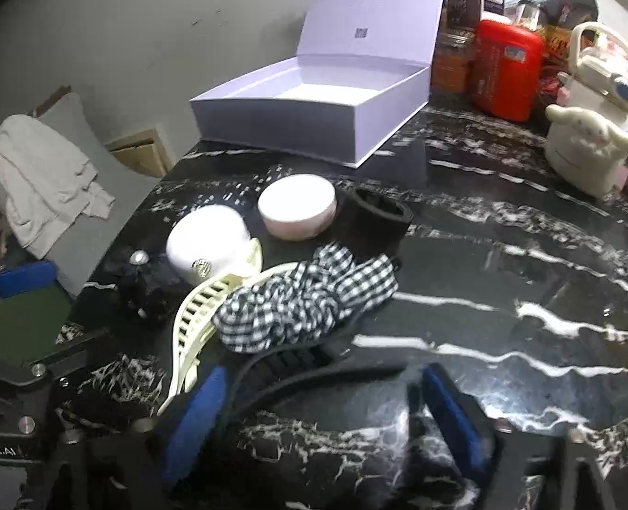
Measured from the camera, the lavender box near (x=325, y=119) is 22.1 cm away.
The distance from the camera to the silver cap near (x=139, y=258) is 14.6 cm.
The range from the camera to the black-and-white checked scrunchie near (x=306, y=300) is 13.0 cm.
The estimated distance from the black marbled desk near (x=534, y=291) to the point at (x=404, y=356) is 10.1 cm.
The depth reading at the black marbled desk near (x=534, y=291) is 14.1 cm.
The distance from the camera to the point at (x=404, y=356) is 12.9 cm.
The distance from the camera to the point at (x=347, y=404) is 11.7 cm.
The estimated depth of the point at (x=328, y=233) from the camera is 18.9 cm.
